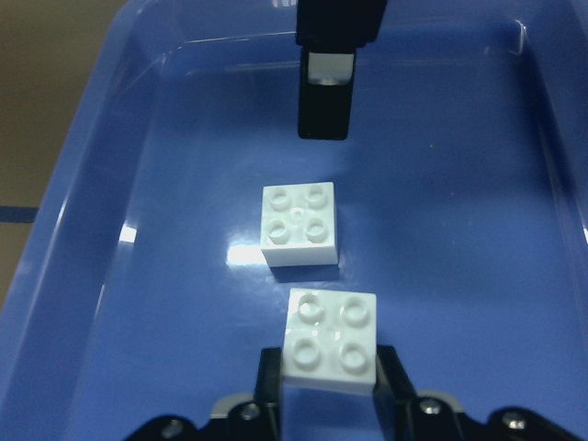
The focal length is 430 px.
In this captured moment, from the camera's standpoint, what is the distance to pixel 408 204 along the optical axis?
20.3cm

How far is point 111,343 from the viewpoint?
7.55 inches

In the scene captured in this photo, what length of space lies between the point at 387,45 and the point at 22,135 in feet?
0.758

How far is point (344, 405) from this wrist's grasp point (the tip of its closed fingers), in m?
0.017

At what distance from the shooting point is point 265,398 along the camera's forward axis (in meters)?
0.122

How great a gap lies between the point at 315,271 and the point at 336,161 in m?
0.061

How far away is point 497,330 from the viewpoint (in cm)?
17.1

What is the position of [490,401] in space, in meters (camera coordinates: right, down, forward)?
(0.073, 0.068, 0.160)

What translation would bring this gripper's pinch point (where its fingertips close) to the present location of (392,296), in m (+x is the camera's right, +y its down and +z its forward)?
(0.030, -0.025, 0.023)

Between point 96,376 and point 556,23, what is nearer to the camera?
point 96,376

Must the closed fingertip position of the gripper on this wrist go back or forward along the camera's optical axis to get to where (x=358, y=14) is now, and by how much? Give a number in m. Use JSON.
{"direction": "back", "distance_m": 0.026}

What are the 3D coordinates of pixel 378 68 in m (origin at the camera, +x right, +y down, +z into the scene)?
(0.048, -0.088, 0.247)

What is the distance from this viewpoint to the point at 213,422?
0.113 meters

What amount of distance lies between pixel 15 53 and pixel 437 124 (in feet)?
0.979

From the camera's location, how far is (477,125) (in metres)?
0.218

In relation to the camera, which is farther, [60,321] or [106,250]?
[106,250]

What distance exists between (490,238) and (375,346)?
0.265 feet

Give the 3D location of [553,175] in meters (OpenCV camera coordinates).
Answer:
(0.120, -0.021, 0.199)

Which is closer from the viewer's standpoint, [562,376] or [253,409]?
[253,409]

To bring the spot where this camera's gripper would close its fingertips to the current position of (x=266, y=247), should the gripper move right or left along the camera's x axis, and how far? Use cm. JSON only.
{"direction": "left", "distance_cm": 2.4}

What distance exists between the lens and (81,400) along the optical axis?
182 mm

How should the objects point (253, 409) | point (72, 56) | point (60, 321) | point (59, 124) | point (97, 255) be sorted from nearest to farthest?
point (253, 409) → point (60, 321) → point (97, 255) → point (59, 124) → point (72, 56)

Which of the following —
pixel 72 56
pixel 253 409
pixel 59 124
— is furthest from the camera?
pixel 72 56

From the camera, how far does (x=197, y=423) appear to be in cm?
17.1

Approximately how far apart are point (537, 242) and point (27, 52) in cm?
34.7

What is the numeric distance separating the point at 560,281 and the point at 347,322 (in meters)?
0.095

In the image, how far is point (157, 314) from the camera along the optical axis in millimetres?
195
